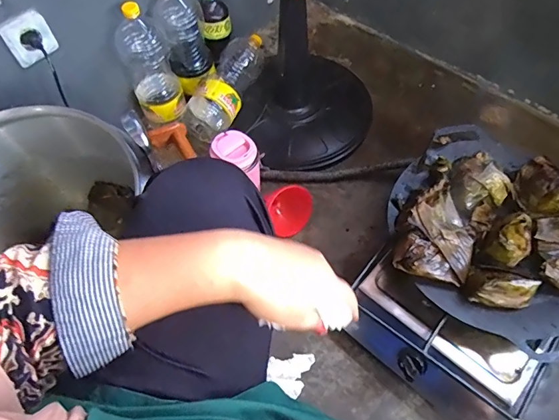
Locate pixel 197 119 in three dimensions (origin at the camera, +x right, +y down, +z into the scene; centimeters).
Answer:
(-18.0, -19.9, 90.7)

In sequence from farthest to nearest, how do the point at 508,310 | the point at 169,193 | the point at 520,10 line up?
the point at 520,10 > the point at 508,310 > the point at 169,193

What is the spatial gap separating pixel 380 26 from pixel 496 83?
35.0 centimetres

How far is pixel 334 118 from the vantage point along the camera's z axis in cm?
96.5

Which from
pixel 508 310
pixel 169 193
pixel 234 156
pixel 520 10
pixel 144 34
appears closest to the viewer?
pixel 169 193

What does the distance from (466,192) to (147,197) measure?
51.0cm

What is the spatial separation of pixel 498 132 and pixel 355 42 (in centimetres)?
45.8

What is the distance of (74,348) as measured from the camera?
29.2 cm

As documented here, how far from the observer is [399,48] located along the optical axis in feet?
3.782

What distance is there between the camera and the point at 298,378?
27.45 inches

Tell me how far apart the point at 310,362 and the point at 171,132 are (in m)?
0.452

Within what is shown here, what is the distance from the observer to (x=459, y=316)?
0.622 metres

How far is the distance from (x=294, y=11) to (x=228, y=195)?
0.545 m

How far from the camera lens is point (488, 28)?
3.267 feet

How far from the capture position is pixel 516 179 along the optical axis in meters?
0.710

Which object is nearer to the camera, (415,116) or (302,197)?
(302,197)

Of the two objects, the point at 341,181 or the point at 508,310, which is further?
the point at 341,181

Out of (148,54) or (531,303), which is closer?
(531,303)

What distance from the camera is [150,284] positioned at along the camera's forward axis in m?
0.294

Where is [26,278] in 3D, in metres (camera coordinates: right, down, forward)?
(-0.177, 0.048, 0.283)

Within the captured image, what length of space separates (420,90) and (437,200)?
0.532 metres

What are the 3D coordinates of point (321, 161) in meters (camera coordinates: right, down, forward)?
(0.095, -0.109, 0.937)

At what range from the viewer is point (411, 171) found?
2.387ft
